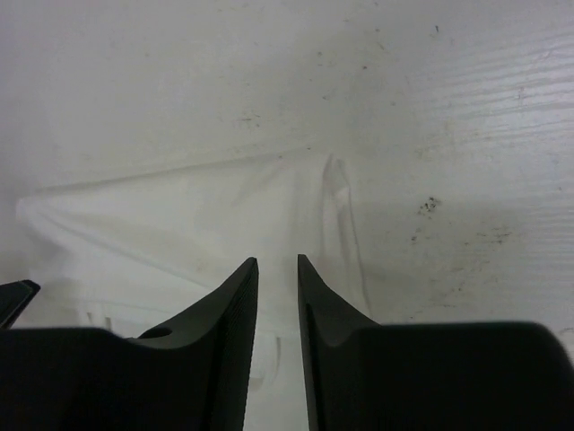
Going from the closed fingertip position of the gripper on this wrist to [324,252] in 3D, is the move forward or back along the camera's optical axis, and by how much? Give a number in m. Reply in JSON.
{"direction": "forward", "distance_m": 0.049}

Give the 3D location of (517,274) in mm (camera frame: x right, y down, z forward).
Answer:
(100, 24, 152)

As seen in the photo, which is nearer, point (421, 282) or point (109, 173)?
point (421, 282)

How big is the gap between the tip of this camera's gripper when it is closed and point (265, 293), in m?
0.08

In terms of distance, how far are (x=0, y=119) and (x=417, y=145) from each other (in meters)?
0.43

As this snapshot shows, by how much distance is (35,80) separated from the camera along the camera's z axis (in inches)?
13.04

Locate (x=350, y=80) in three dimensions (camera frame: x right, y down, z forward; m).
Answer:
(0.032, -0.071, 0.180)

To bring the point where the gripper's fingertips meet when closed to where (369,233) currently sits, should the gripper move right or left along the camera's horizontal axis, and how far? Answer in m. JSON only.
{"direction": "right", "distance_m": 0.047}

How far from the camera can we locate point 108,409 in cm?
4.0

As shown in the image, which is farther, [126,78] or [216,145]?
[126,78]

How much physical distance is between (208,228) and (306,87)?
11.1 centimetres

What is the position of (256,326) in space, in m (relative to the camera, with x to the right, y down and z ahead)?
(-0.020, 0.070, 0.228)

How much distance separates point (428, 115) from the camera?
0.537 ft

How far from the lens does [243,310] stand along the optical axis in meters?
0.12

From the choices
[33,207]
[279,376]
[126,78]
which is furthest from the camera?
[33,207]

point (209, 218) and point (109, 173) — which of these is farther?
point (109, 173)

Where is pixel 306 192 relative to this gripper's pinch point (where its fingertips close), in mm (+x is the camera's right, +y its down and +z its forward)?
(15, -34, 51)

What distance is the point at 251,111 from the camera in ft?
0.70

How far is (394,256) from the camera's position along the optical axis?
17.9 cm

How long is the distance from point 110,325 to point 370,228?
25.5cm

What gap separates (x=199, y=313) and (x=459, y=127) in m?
0.14

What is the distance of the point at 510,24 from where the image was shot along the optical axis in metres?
0.14

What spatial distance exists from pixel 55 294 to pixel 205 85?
10.95 inches

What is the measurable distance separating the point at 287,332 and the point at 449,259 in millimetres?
105

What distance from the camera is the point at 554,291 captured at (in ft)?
0.48

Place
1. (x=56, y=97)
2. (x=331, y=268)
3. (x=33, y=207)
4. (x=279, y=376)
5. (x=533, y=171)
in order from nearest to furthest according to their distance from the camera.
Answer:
(x=533, y=171) < (x=331, y=268) < (x=279, y=376) < (x=56, y=97) < (x=33, y=207)

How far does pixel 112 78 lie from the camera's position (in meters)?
0.27
